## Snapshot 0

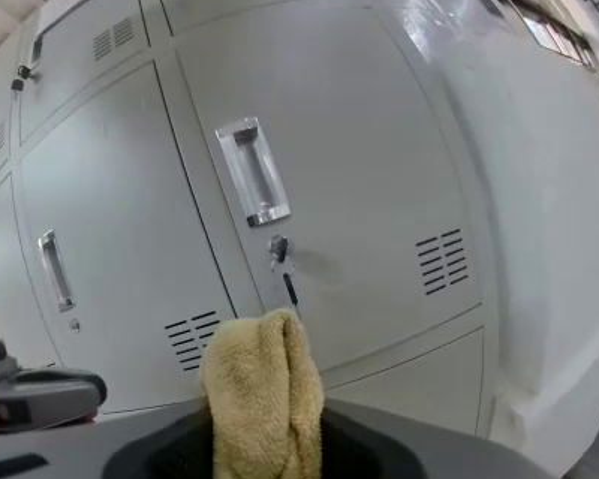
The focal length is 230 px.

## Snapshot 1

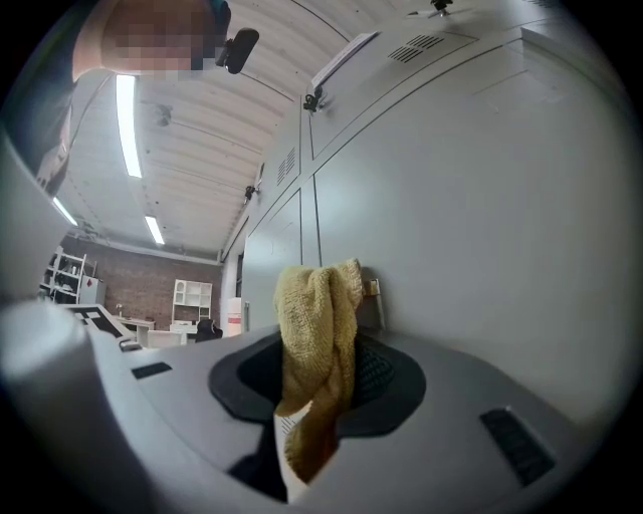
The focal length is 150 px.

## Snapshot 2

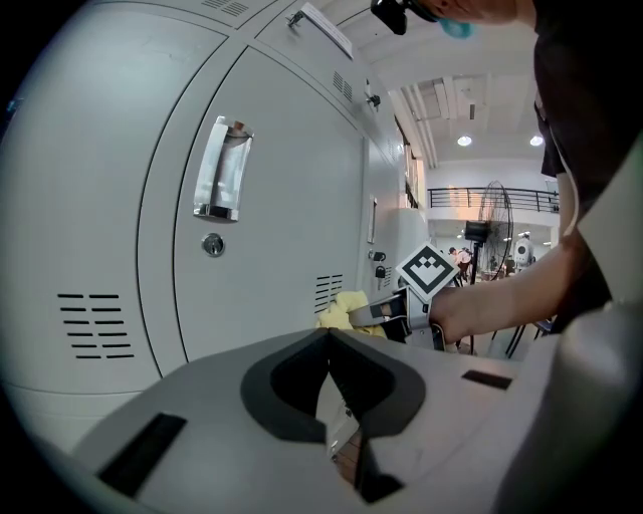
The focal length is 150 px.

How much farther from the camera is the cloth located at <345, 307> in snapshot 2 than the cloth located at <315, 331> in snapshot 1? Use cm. 17.7 cm.
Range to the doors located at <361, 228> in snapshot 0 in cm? 22.9 cm.
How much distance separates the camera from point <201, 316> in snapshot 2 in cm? 11.6 cm.
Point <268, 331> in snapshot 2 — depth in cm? 17.3 cm.
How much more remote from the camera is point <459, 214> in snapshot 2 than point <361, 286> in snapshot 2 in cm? 319.4 cm.
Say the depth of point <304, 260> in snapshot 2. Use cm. 20.8 cm.
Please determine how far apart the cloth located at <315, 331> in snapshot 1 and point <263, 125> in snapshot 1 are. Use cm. 187.3 cm.
